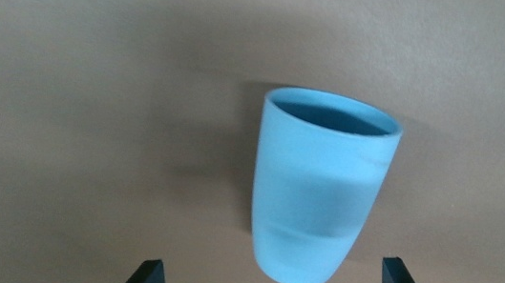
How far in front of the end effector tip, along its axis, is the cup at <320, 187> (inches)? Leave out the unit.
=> 0.8
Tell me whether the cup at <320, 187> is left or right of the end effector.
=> right
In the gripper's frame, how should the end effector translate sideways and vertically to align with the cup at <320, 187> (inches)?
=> right by 0.9 and up by 1.2
